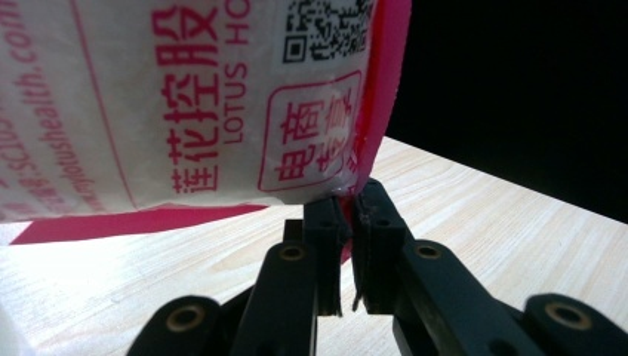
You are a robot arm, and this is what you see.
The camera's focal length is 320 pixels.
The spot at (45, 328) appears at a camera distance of 6 in.
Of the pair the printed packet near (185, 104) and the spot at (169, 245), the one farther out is the spot at (169, 245).
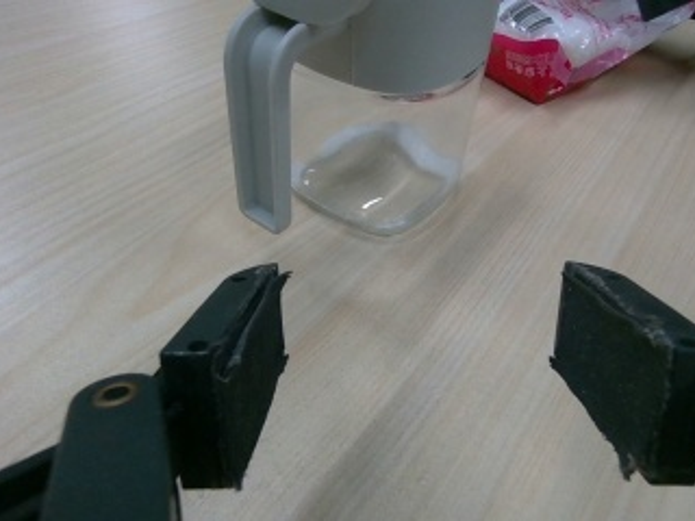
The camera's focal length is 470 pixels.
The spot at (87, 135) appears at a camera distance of 10 in.
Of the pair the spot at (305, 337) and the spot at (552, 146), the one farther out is the spot at (552, 146).
